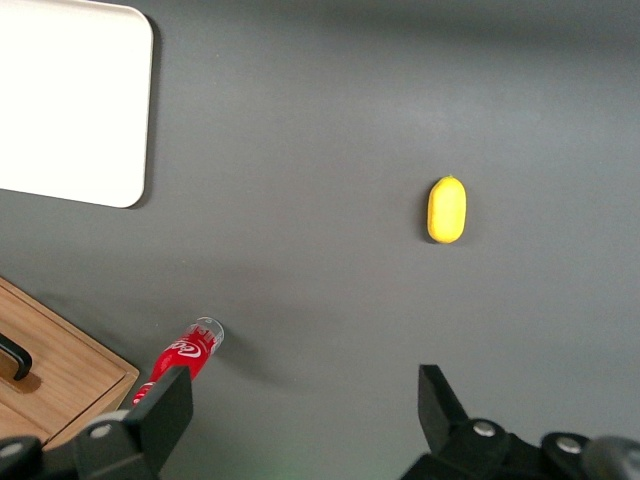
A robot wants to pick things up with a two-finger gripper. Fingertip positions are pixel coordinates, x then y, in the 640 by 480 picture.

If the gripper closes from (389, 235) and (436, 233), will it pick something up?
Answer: No

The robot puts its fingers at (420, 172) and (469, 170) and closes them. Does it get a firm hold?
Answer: No

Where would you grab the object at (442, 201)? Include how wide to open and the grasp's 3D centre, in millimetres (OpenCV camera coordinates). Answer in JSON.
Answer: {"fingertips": [[418, 208], [468, 208]], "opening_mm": 65, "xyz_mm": [158, -42, 512]}

